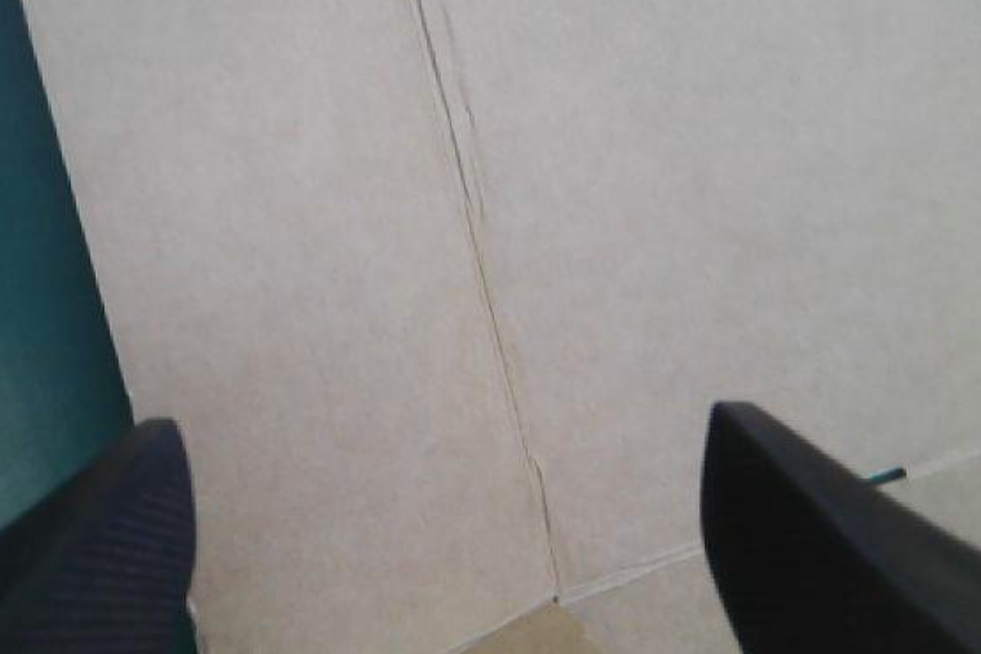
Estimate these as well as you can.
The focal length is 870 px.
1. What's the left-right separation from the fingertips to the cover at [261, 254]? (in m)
It comes to 0.050 m left.
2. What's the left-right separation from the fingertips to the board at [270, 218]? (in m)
It comes to 0.047 m left.
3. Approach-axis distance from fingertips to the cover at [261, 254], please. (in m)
Roughly 0.125 m.
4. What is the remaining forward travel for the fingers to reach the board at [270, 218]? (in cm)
About 12.9 cm, forward only.
